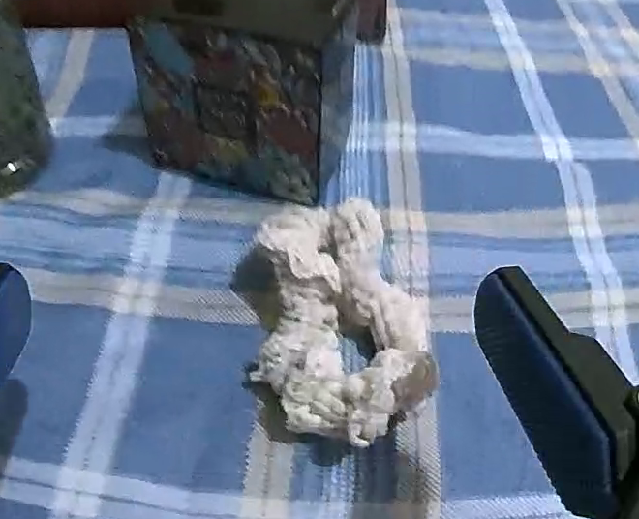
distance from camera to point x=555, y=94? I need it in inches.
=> 10.1 inches
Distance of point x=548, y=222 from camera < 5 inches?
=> No
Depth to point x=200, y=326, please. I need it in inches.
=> 7.0 inches
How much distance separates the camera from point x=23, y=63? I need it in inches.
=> 7.3 inches
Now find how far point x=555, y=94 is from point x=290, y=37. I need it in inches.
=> 6.0 inches
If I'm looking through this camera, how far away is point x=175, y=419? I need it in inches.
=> 6.2 inches
